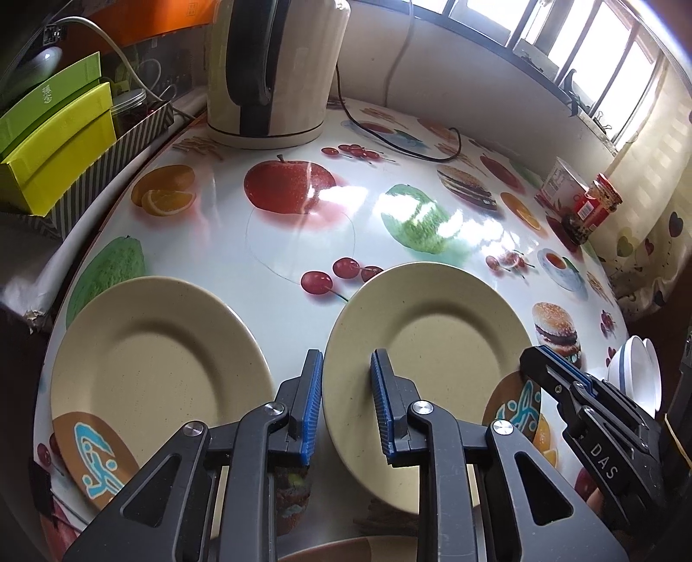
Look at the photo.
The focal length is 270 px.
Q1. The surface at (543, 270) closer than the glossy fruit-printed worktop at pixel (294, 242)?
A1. no

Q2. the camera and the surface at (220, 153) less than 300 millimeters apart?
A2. yes

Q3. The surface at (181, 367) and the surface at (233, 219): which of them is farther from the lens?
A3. surface at (233, 219)

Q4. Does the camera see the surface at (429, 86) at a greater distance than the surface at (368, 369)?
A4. yes

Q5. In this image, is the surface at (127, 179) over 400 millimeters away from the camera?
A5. no

